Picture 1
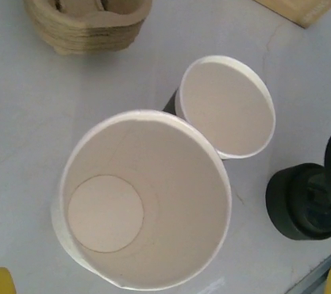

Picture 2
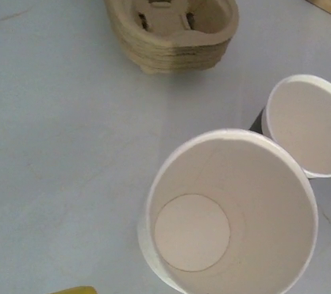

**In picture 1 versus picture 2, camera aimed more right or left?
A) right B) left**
A

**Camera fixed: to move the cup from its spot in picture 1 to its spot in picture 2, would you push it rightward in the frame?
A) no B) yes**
B

